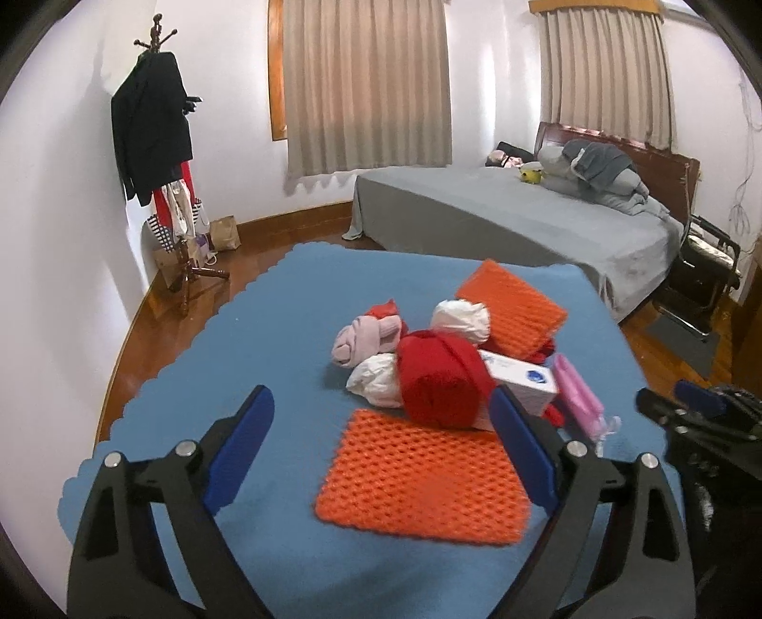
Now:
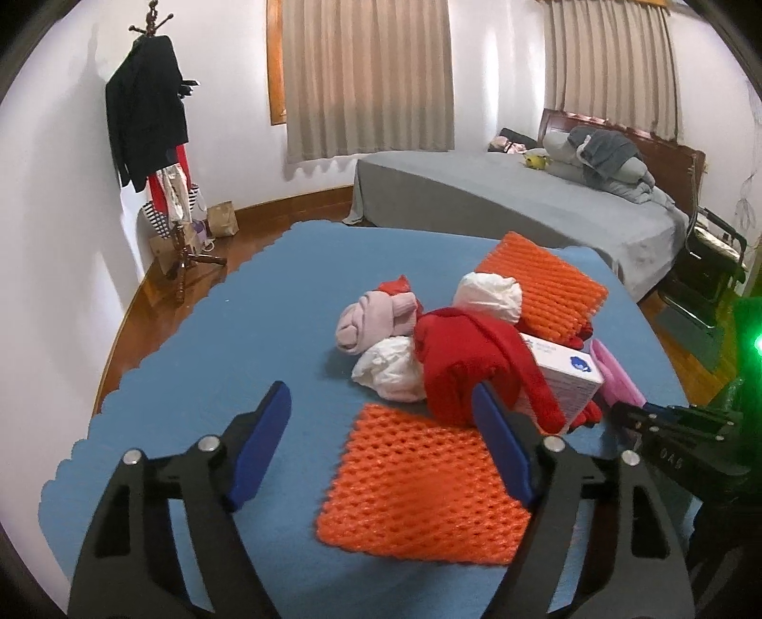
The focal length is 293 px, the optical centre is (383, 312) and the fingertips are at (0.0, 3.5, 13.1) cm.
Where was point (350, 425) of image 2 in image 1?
[344, 425]
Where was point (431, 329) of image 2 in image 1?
[408, 348]
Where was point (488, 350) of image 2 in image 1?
[451, 365]
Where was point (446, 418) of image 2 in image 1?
[421, 420]
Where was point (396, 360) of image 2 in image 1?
[381, 373]
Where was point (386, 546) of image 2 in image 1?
[371, 521]
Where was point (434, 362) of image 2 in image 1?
[408, 375]
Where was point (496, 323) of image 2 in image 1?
[461, 343]
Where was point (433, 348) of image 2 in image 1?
[408, 364]
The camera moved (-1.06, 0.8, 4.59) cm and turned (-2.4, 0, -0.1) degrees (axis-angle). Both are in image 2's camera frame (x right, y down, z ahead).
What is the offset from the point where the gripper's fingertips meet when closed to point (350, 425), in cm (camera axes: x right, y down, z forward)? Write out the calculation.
Match in image 1: (344, 425)
Lens distortion: too large to triangulate
Estimated depth ≈ 20.3 cm
Right of the camera ≈ -2.4 cm
Down from the camera ≈ 8.3 cm
Offset = (right, down, depth) - fingertips = (-2.4, 8.3, 20.3) - (0.0, 3.5, 13.1) = (-2.4, 4.8, 7.2) cm
Would the fingertips close on that exact spot? no
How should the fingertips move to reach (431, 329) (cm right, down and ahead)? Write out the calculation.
Match in image 1: (408, 348)
Lens distortion: small
Without the rotation = (408, 348) rotated by (2.4, 0, 0.1) degrees = (408, 336)
Parallax in x = 408 - 431 = -23 px
Pixels from centre = 408 - 383 = 25 px
Depth = (focal length · move right - pixels from centre · move ahead) / parallax = (293 · (-1.06) - 25 · 4.59) / (-23) = (-310.58 - 114.75) / (-23) = -425.33 / (-23) = 18.5 cm
Right of the camera = (x - centre x) · depth / focal length = (431 - 383) · 18.5 / 293 = 3.0 cm
Down from the camera = (y - centre y) · depth / focal length = (329 - 312) · 18.5 / 293 = 1.1 cm
Offset = (right, down, depth) - fingertips = (3.0, 1.1, 18.5) - (0.0, 3.5, 13.1) = (3.0, -2.4, 5.4) cm
Would the fingertips close on that exact spot? no
